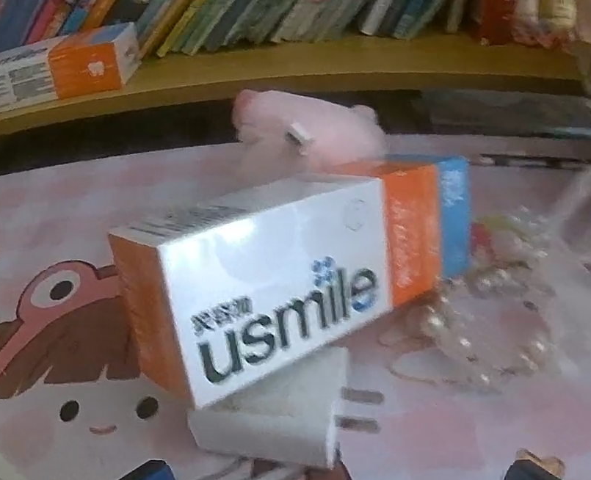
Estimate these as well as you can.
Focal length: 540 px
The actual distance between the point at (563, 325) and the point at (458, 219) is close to 6.5 cm.
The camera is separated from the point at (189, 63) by 42.3 cm.
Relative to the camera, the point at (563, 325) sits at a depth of 19.7 cm.
